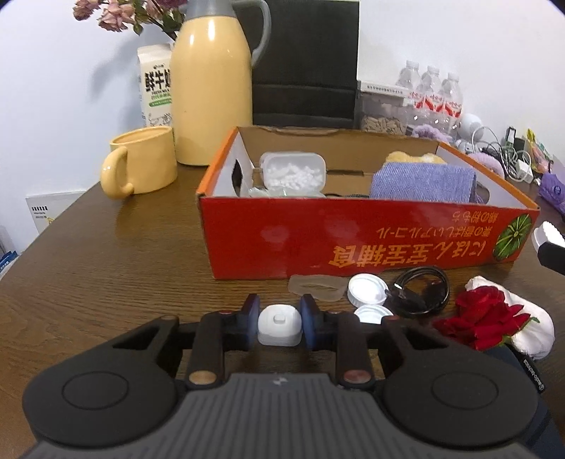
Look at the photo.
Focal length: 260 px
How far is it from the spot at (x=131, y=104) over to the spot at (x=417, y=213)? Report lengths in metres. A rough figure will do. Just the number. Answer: 0.73
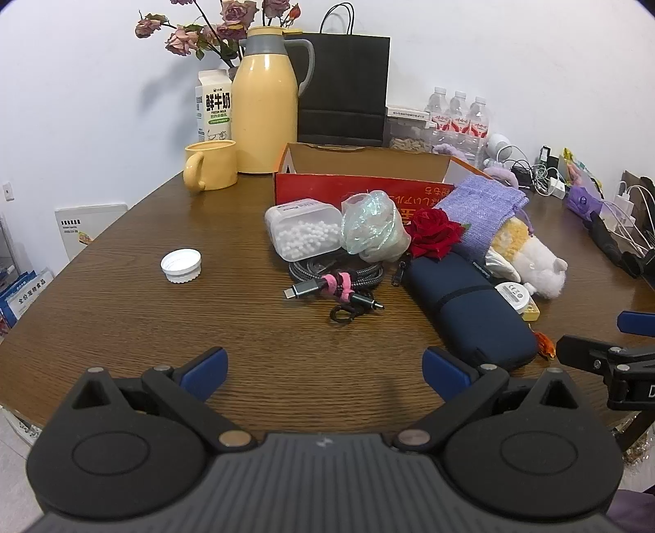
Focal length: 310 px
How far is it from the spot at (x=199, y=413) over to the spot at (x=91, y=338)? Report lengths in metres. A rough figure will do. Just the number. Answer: 0.22
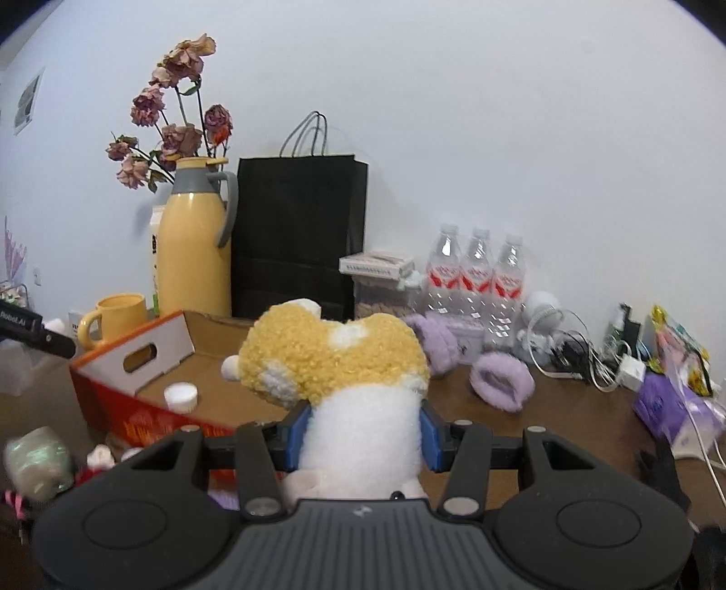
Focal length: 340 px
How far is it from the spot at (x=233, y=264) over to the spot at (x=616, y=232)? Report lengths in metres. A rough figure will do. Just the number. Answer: 0.79
